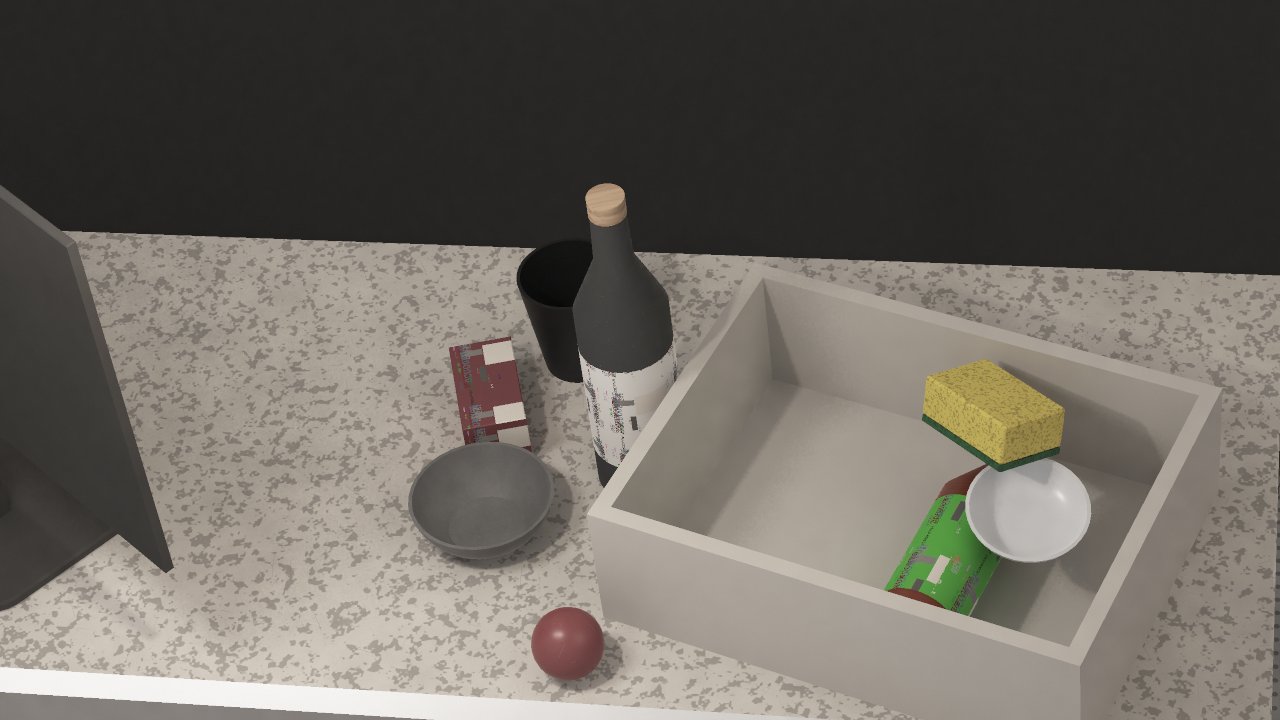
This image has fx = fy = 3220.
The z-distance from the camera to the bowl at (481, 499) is 2.6 meters.
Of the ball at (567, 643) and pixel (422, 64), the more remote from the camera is pixel (422, 64).
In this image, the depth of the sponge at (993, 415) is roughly 2.5 meters.
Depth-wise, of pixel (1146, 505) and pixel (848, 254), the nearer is pixel (1146, 505).
